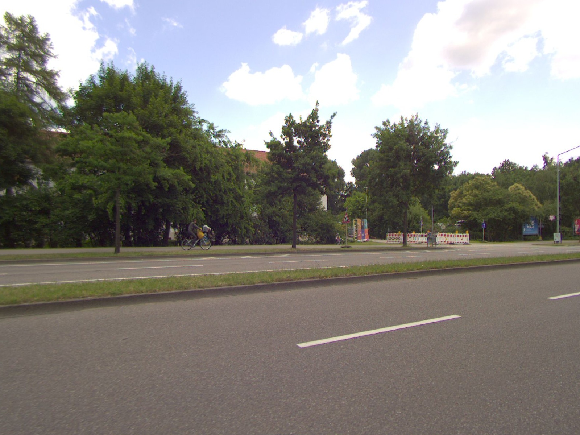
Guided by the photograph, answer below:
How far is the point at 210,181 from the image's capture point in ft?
85.4

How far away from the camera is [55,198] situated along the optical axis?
23.6m

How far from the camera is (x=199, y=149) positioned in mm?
25207

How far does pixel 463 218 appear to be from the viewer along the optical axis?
5431cm

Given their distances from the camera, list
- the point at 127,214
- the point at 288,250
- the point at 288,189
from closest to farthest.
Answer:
the point at 288,250 < the point at 288,189 < the point at 127,214

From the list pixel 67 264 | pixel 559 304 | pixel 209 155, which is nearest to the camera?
pixel 559 304

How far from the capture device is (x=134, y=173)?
18007 mm

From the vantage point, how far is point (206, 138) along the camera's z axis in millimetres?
26985

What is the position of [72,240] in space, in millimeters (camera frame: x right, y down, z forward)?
(-14291, 1477, 23326)

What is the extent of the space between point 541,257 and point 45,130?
35.0 metres

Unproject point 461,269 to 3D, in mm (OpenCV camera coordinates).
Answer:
(5160, 1505, 10770)

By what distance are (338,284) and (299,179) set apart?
44.9 ft

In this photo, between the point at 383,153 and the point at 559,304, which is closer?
the point at 559,304

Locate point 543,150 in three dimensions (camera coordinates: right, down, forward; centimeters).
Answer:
(5076, -1282, 7179)

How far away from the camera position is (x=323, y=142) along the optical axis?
21531 mm

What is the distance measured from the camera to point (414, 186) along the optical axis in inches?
1073

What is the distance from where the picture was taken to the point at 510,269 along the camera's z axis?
1098cm

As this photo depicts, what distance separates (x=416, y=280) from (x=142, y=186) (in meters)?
19.6

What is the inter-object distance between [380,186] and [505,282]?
19.0 meters

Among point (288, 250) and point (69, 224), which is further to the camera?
point (69, 224)

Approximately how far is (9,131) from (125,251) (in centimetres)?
1248

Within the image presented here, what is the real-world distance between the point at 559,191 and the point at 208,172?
4229 cm

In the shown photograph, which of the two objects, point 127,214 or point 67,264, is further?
point 127,214
